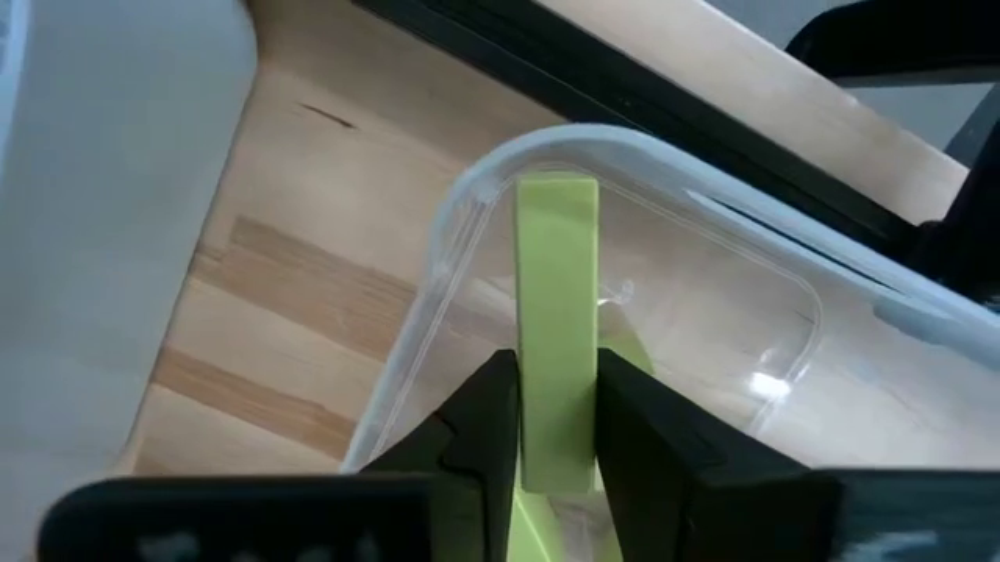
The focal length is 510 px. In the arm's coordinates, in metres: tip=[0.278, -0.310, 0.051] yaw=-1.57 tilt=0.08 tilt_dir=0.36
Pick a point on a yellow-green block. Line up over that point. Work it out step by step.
Yellow-green block: pixel (557, 195)
Going straight down, the gripper lands at: (558, 368)
Gap right in the image ≈ -0.002 m
Gap up in the image ≈ 0.039 m
Image right, in the arm's axes = (cos(yaw), sin(yaw)) = (cos(-1.57), sin(-1.57)) = (0.001, -1.000)
Image up, in the arm's axes = (-sin(yaw), cos(yaw)) = (1.000, 0.001)
Move = gap right × image right + gap up × image up = -0.002 × (0.001, -1.000) + 0.039 × (1.000, 0.001) = (0.039, 0.002) m
Target = tip + move = (0.278, -0.310) + (0.039, 0.002) = (0.317, -0.308) m
Length of the move = √(0.039² + 0.002²) = 0.039 m
Lined up before the move (within 0.02 m)? 0.039 ≥ 0.02, so no
